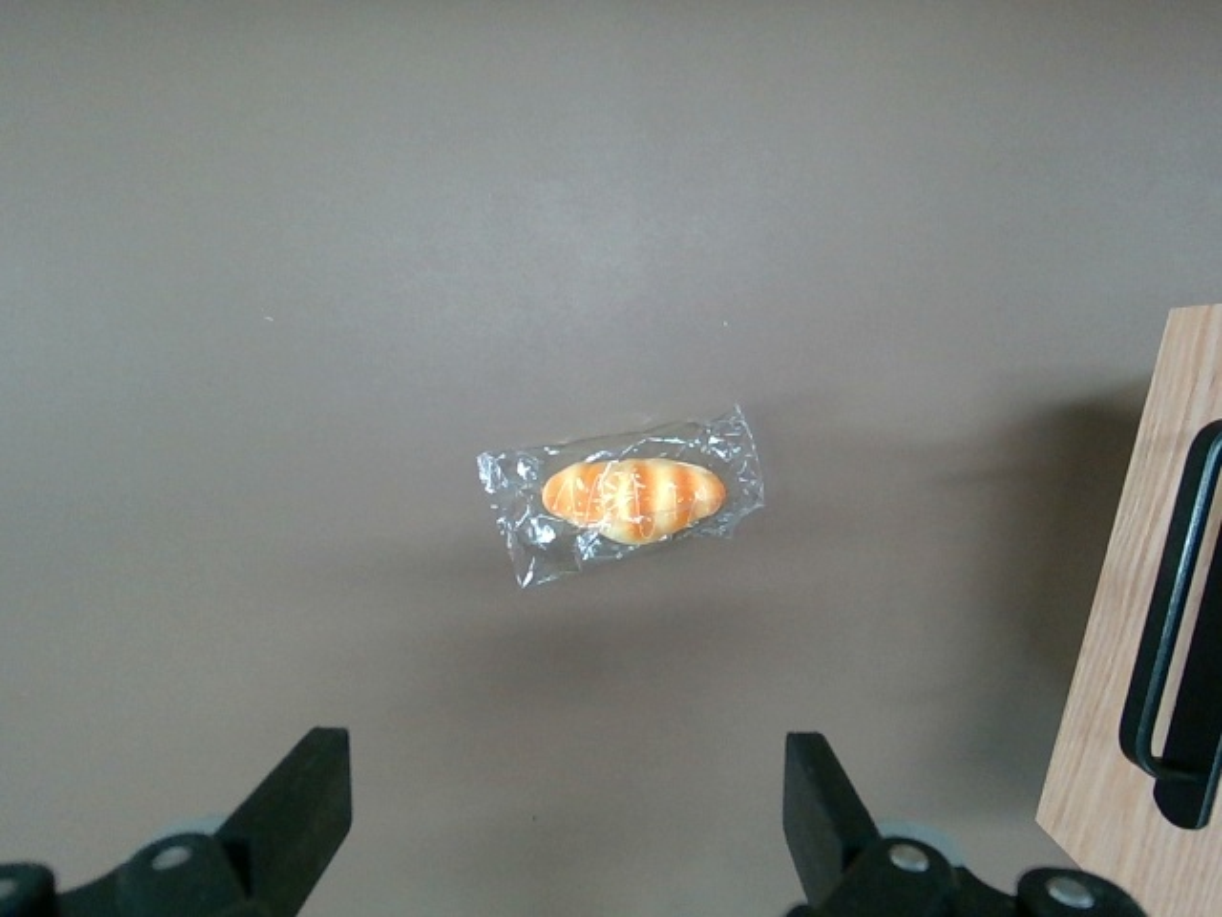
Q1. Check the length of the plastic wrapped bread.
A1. The longest measurement of the plastic wrapped bread is around 7.7 inches.

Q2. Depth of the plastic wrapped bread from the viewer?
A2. The depth of the plastic wrapped bread is 21.0 inches.

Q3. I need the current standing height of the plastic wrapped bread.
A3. As it sits, the plastic wrapped bread is 1.1 inches tall.

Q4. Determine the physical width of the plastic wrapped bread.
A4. The physical width of the plastic wrapped bread comes out to 3.4 inches.

